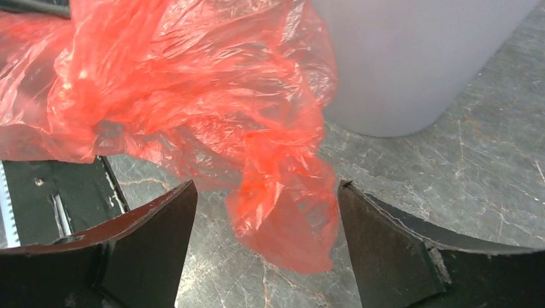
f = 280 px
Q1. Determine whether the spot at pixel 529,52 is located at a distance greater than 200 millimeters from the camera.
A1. Yep.

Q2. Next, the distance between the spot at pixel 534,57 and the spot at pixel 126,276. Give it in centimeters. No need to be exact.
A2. Looks like 55 centimeters.

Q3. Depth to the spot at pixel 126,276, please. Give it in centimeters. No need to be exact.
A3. Maybe 8 centimeters.

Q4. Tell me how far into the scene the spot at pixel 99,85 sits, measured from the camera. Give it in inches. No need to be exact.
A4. Close to 5 inches.

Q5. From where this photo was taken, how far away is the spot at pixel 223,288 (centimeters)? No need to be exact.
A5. It's roughly 28 centimeters from the lens.

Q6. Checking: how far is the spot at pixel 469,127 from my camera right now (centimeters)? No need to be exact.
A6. It's 35 centimeters away.

